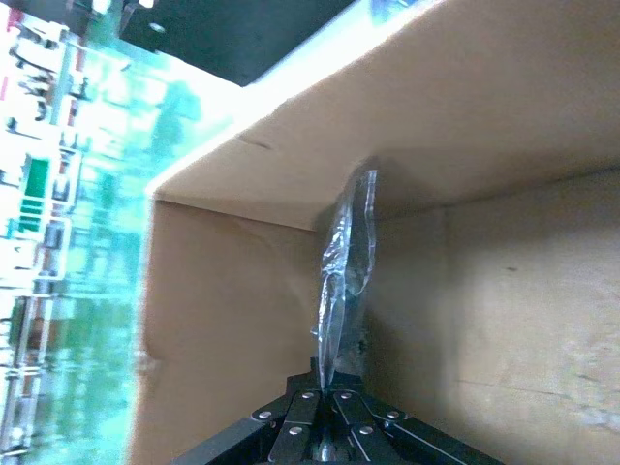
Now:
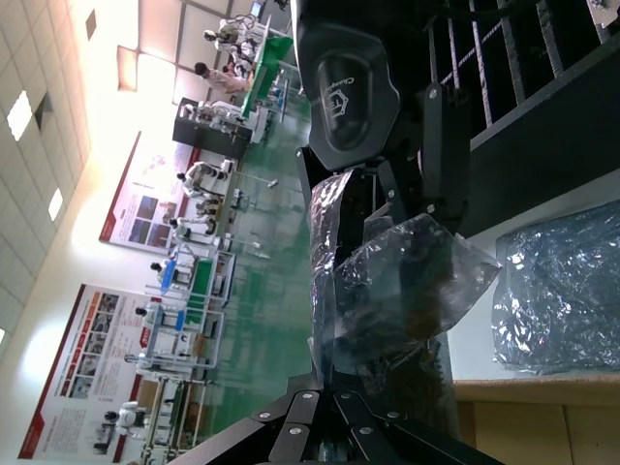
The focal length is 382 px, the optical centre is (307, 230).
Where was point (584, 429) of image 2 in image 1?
[472, 230]
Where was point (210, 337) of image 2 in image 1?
[55, 247]
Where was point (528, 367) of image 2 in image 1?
hidden
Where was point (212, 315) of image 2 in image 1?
[55, 222]
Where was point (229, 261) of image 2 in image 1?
[73, 160]
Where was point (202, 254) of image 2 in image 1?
[35, 150]
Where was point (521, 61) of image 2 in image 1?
out of view
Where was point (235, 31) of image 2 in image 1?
out of view
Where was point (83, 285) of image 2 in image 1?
out of view
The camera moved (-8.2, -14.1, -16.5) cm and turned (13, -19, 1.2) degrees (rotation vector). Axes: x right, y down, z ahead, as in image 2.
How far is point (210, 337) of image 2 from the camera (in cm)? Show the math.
In image 1: (55, 247)
Lens distortion: small
Without the rotation = (55, 247) rotated by (-13, 19, -1.2) degrees = (205, 332)
Parallax in x = 205 − 210 = -5 px, too small to triangulate
Depth by eye ≈ 647.2 cm
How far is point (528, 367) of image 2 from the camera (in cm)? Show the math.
In image 1: hidden, so can't triangulate
Depth by eye ≈ 40.6 cm
